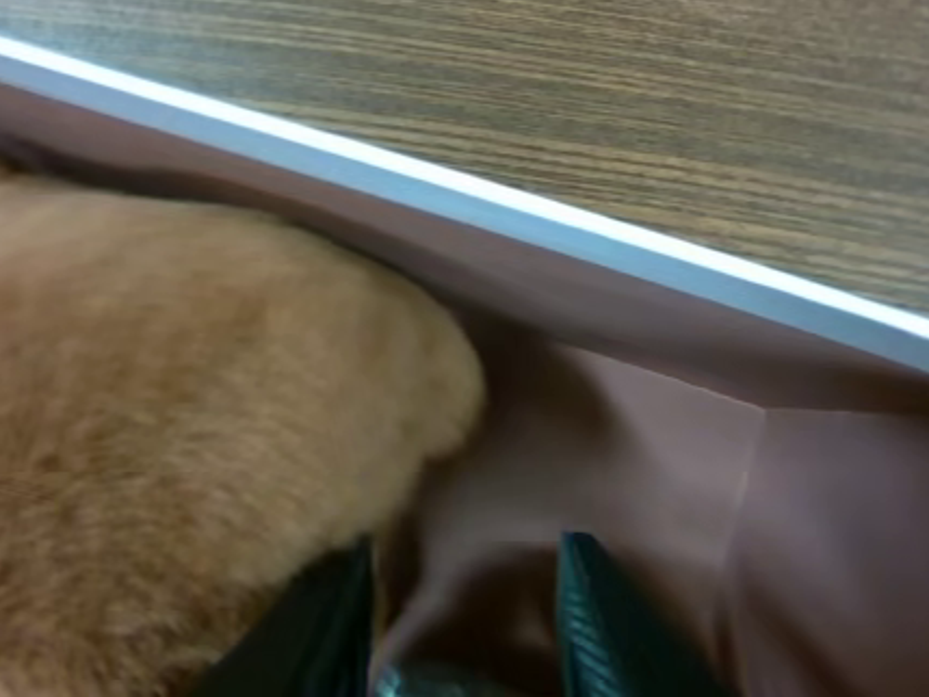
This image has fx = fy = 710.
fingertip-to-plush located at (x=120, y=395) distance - 1.9 inches
